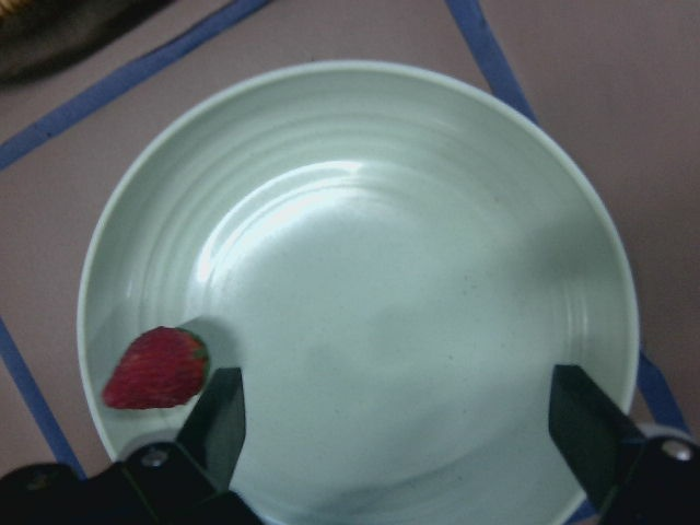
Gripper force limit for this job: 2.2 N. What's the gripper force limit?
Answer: 2.2 N
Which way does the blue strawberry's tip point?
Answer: The strawberry is red; its tip points left.
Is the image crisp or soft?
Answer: Soft and slightly blurry.
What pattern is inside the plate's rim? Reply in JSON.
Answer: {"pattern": "concentric rings"}
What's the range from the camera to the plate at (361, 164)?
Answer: 19.0 cm
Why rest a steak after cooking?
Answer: So it keeps more of its juices.
